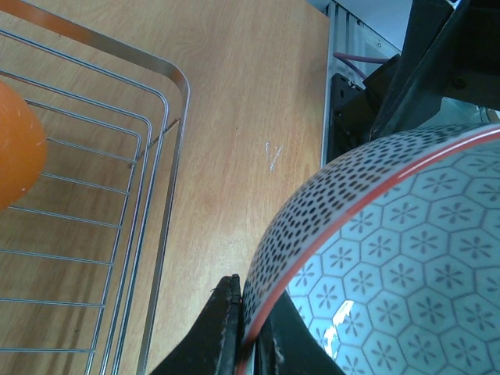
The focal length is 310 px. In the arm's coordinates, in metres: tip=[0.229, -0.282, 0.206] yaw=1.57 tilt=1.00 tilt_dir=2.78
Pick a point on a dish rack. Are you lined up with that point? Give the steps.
Dish rack: at (75, 237)
Spot straight below the gripper: (135, 317)
Error right in the picture ~ -0.058 m
Error up in the picture ~ 0.059 m
Picture right, in the arm's axes = (cos(yaw), sin(yaw)) = (cos(1.57), sin(1.57)) = (0.001, 1.000)
Picture up, in the arm's axes = (-sin(yaw), cos(yaw)) = (-1.000, 0.001)
Move = error right * picture right + error up * picture up = -0.058 * (0.001, 1.000) + 0.059 * (-1.000, 0.001) = (-0.059, -0.058) m
Target = tip + move = (0.229, -0.282) + (-0.059, -0.058) = (0.170, -0.340) m
Length of the move = sqrt((-0.059)**2 + (-0.058)**2) = 0.083 m
Lined up (within 0.02 m)? 0.083 >= 0.02, so no
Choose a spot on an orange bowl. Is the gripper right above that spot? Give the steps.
Orange bowl: at (23, 144)
Spot straight below the gripper: (135, 317)
Error right in the picture ~ -0.101 m
Error up in the picture ~ 0.103 m
Picture right, in the arm's axes = (cos(yaw), sin(yaw)) = (cos(1.57), sin(1.57)) = (0.001, 1.000)
Picture up, in the arm's axes = (-sin(yaw), cos(yaw)) = (-1.000, 0.001)
Move = error right * picture right + error up * picture up = -0.101 * (0.001, 1.000) + 0.103 * (-1.000, 0.001) = (-0.103, -0.101) m
Target = tip + move = (0.229, -0.282) + (-0.103, -0.101) = (0.126, -0.383) m
Length of the move = sqrt((-0.103)**2 + (-0.101)**2) = 0.144 m
Lined up (within 0.02 m)? 0.144 >= 0.02, so no
